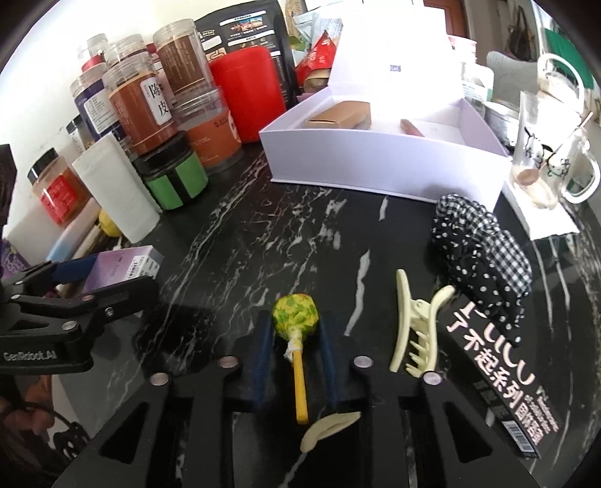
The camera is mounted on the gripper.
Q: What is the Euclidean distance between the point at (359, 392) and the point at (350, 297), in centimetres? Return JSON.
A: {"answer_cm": 7.6}
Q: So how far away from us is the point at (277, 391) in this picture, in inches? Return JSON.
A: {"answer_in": 4.3}
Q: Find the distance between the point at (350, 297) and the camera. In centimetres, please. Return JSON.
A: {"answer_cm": 13.6}
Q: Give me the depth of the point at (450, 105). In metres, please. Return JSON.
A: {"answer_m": 0.233}
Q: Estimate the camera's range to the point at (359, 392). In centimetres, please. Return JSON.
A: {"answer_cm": 6.4}
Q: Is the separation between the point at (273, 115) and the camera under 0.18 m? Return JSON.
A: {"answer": false}
